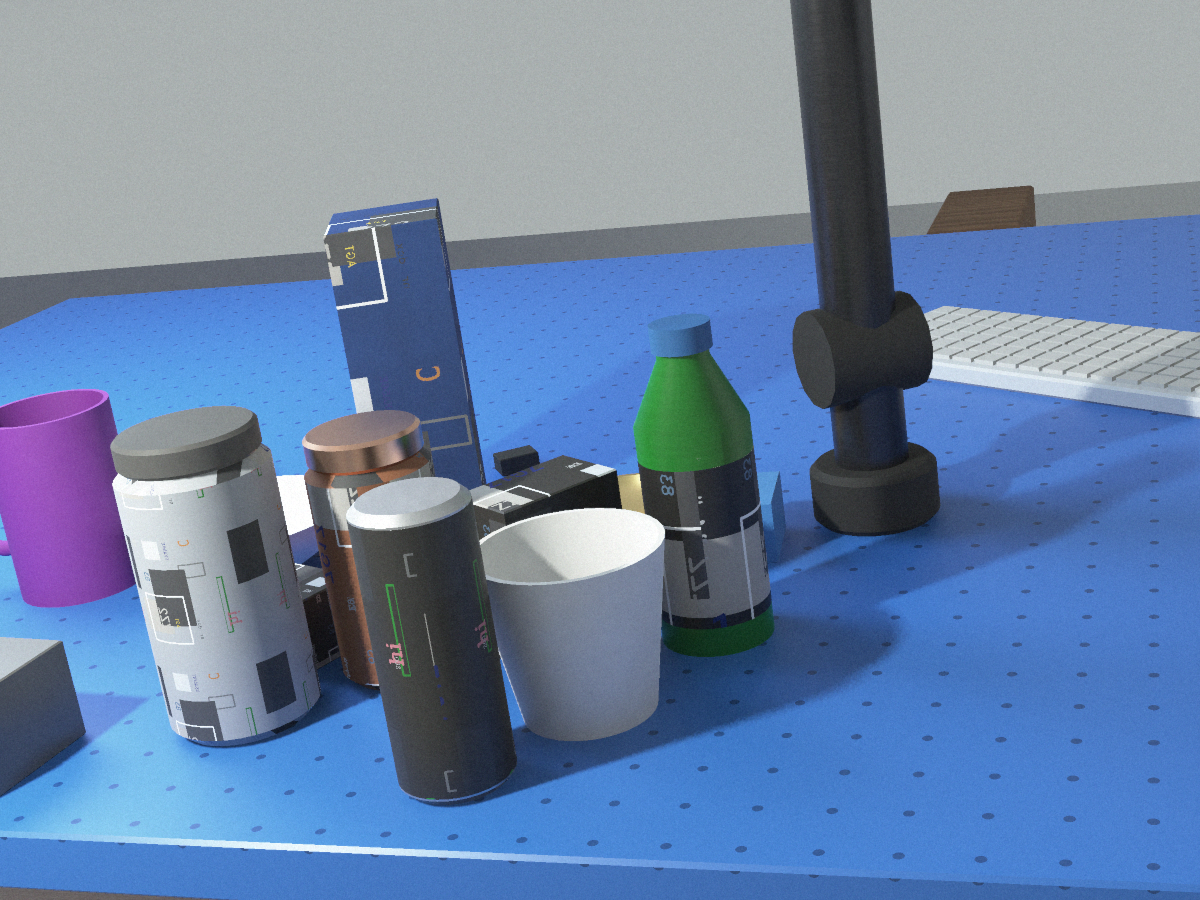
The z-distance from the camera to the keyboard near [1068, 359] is one hundred sixteen centimetres.
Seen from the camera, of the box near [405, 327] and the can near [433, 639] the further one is the box.
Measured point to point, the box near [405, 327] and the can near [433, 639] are thirty-four centimetres apart.
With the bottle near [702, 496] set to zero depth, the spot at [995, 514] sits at fifteen centimetres.
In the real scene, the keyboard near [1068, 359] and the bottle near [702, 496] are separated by forty-five centimetres, point to point.
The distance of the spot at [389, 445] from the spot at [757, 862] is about twenty-eight centimetres.
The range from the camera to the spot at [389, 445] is eighty-one centimetres.
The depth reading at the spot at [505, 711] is seventy-four centimetres.
